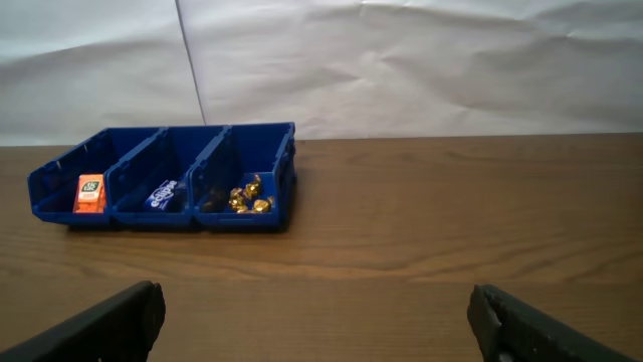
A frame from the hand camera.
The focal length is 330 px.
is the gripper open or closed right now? wide open
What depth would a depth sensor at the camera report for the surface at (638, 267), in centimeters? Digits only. 31
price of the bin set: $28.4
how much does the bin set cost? $28.4
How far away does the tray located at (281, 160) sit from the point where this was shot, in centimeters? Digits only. 39
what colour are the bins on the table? the bins are dark blue.
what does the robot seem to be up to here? it looks like it's sorting small sweets into bins, or picking them out.
